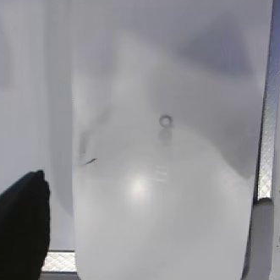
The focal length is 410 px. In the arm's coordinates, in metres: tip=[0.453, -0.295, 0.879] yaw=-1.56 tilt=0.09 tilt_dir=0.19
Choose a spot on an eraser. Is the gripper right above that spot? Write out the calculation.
Eraser: at (171, 108)
Where the gripper would land: (164, 171)
Error right in the picture ~ 0.002 m
Error up in the picture ~ 0.022 m
Picture right, in the arm's axes = (cos(yaw), sin(yaw)) = (cos(-1.56), sin(-1.56)) = (0.011, -1.000)
Picture up, in the arm's axes = (-sin(yaw), cos(yaw)) = (1.000, 0.011)
Move = error right * picture right + error up * picture up = 0.002 * (0.011, -1.000) + 0.022 * (1.000, 0.011) = (0.022, -0.002) m
New position = tip + move = (0.453, -0.295) + (0.022, -0.002) = (0.475, -0.297) m
Distance to move = sqrt(0.022**2 + (-0.002)**2) = 0.022 m
Lined up (within 0.02 m)? 0.022 >= 0.02, so no
